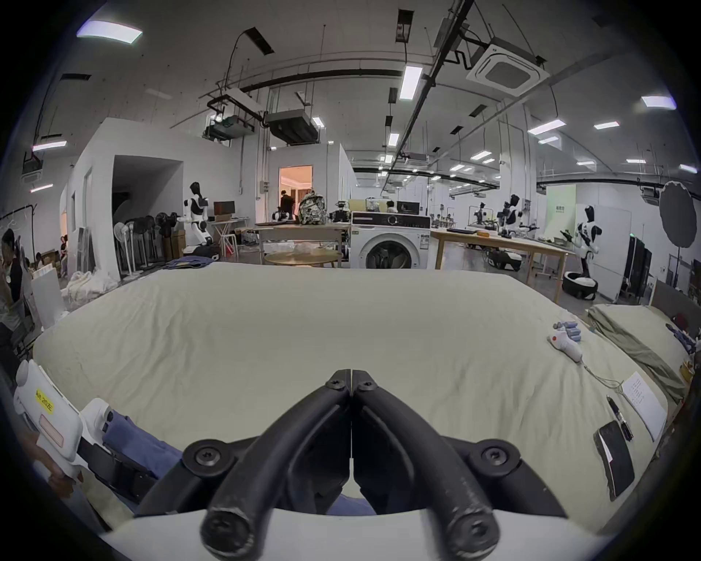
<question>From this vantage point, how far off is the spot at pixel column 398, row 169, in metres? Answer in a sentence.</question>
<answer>Its depth is about 7.53 m.</answer>
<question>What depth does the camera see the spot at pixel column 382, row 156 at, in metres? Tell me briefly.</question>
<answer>Estimated at 7.74 m.</answer>
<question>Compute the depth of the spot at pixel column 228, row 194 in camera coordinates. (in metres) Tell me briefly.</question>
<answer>About 5.16 m.</answer>
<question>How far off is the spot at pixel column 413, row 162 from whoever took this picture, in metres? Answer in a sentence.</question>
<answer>The depth is 7.41 m.</answer>
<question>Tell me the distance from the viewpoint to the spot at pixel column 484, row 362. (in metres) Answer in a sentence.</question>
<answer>It's roughly 0.35 m from the lens.</answer>
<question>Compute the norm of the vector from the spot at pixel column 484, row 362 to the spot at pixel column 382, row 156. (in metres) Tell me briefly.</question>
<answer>About 9.22 m, straight-line.</answer>
